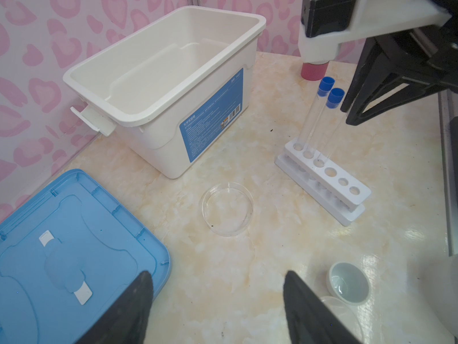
> position of the test tube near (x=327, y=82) wrt camera, x forward, y right, z down, units cm?
(24.0, 13.9, -10.3)
